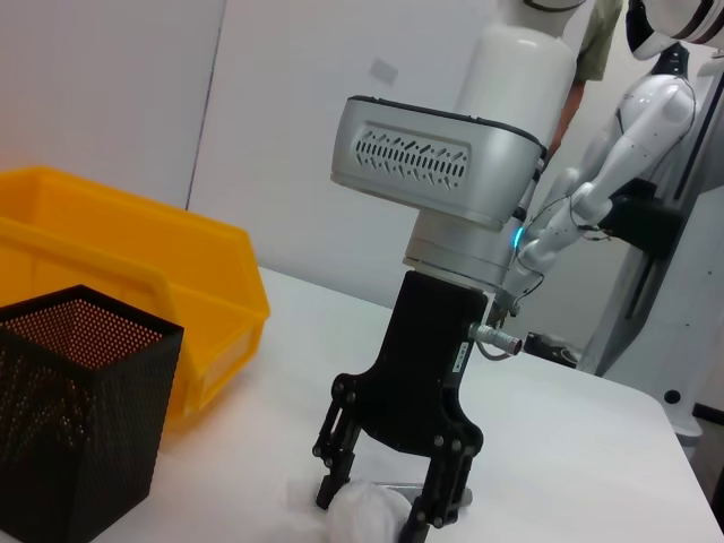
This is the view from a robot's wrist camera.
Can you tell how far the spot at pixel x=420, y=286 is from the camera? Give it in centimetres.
36.4 centimetres.
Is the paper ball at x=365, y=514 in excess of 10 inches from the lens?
Yes.
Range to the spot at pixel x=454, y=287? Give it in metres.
0.357 metres.
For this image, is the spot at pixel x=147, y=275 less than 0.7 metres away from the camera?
Yes.
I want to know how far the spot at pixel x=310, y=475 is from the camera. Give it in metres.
0.466 metres.
